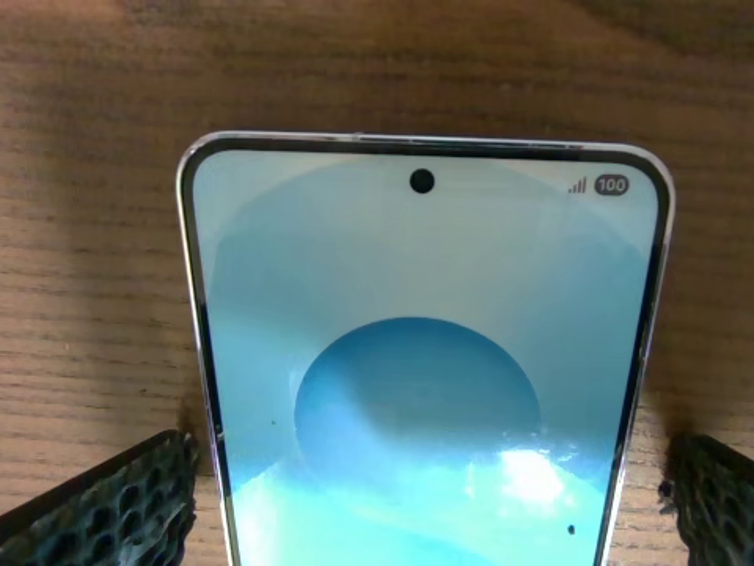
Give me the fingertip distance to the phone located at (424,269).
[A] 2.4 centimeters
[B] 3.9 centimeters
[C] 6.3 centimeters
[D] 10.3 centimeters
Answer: B
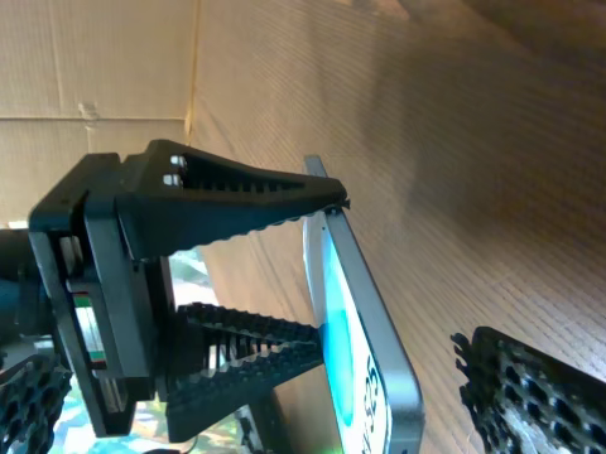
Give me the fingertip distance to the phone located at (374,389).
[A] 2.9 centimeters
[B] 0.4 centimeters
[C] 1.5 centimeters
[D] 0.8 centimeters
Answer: A
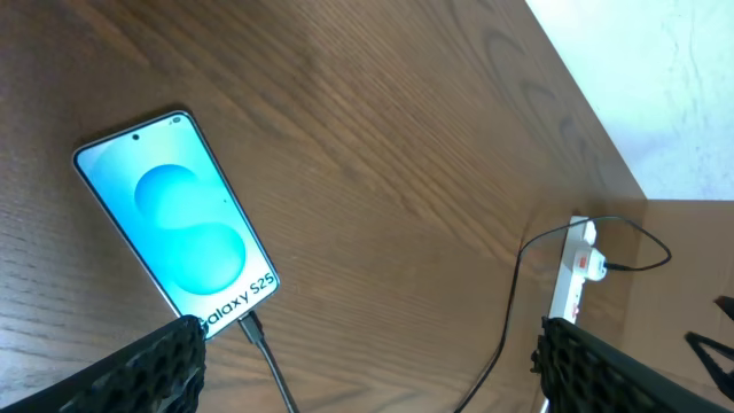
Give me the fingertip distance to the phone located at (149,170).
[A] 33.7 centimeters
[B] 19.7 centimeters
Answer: B
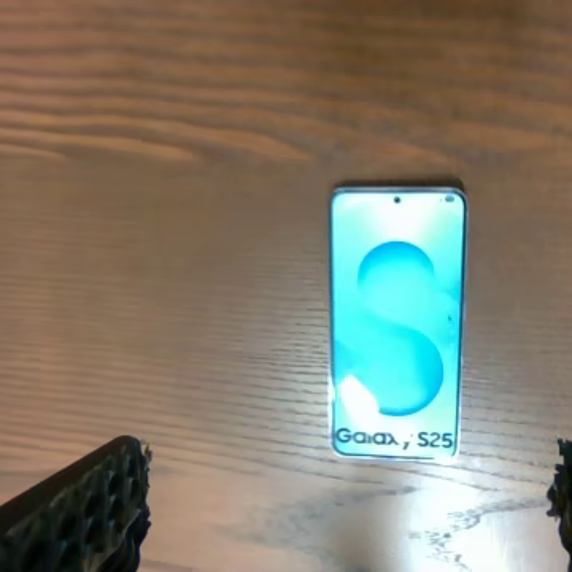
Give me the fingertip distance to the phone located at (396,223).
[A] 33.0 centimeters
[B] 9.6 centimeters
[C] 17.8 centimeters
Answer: C
